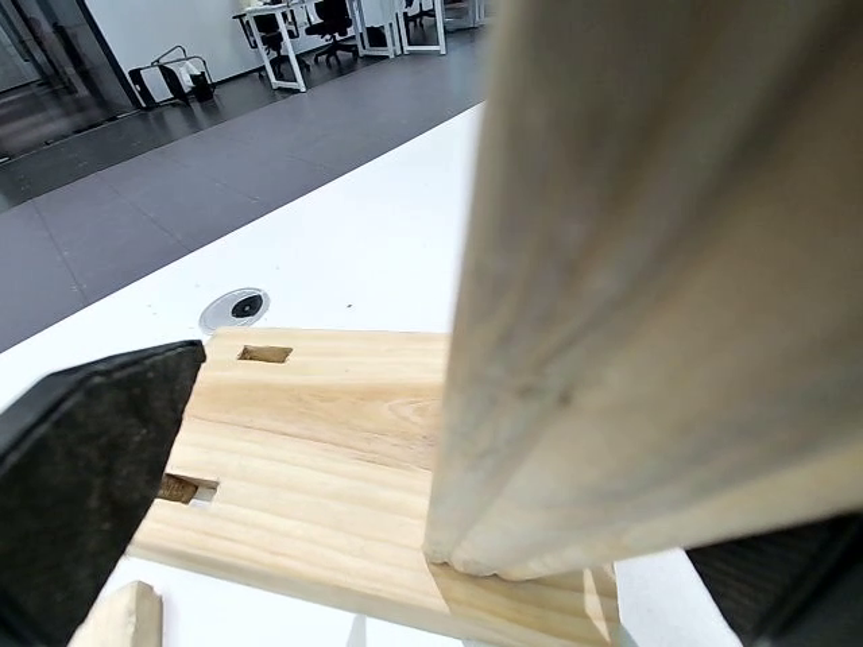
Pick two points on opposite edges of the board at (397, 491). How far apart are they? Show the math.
Physical span ≈ 14.8 cm
Opposite edges: (367, 613), (437, 335)
Span in pixels = √((437 - 367)² + (613 - 335)²) = 287 px
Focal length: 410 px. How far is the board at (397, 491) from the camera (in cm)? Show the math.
Distance = focal length × physical span / span in pixels = 410 × 14.8 / 287 = 21.1 cm
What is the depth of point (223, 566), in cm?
17.3
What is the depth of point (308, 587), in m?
0.16
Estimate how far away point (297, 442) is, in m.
0.20
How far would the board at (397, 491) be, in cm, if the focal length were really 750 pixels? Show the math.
Distance = focal length × physical span / span in pixels = 750 × 14.8 / 287 = 38.7 cm
